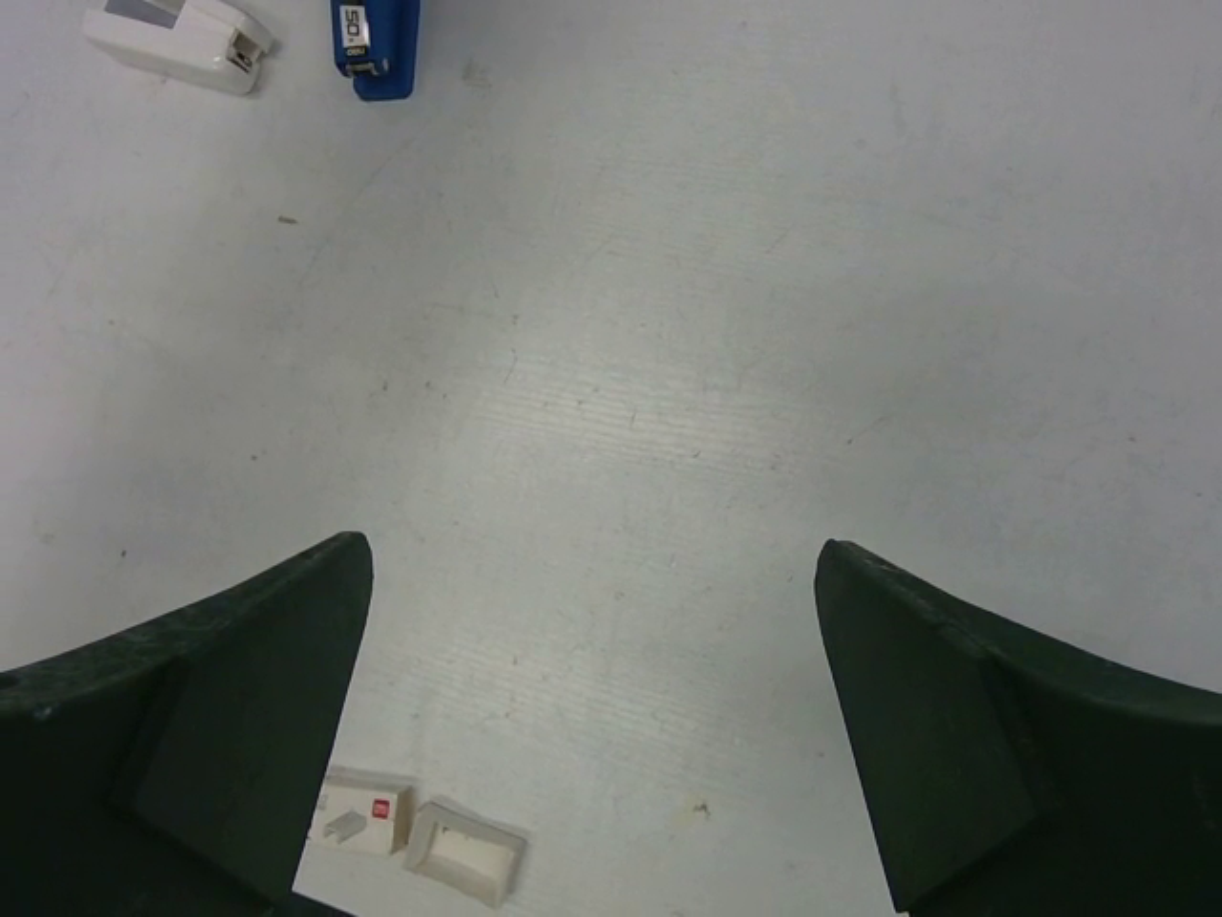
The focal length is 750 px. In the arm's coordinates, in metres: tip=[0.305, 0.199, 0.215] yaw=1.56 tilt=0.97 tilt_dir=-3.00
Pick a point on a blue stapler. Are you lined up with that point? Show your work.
Blue stapler: at (371, 29)
Spot straight below the gripper: (692, 532)
Gap right in the picture ≈ -0.156 m
Gap up in the picture ≈ 0.249 m
Picture right, in the arm's axes = (cos(yaw), sin(yaw)) = (cos(1.56), sin(1.56)) = (0.011, 1.000)
Picture up, in the arm's axes = (-sin(yaw), cos(yaw)) = (-1.000, 0.011)
Move = gap right × picture right + gap up × picture up = -0.156 × (0.011, 1.000) + 0.249 × (-1.000, 0.011) = (-0.251, -0.153) m
Goal = tip + move = (0.305, 0.199) + (-0.251, -0.153) = (0.054, 0.046) m
Length of the move = √((-0.251)² + (-0.153)²) = 0.294 m
Lined up (within 0.02 m)? 0.294 ≥ 0.02, so no
